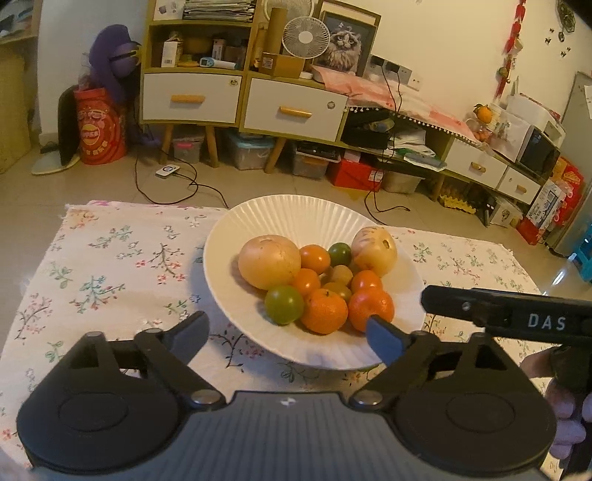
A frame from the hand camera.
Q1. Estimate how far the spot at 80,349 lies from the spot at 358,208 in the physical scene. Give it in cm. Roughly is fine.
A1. My estimate is 106 cm.

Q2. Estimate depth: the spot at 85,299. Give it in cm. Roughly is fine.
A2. Estimated at 20 cm.

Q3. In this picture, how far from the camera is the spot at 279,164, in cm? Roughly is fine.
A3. About 114 cm.

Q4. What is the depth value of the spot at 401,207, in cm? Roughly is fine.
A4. Maybe 114 cm.

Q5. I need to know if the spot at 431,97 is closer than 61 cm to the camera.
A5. no

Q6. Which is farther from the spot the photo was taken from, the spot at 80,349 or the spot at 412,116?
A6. The spot at 412,116 sits farther back.

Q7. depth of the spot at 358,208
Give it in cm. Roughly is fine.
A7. It's 105 cm away.

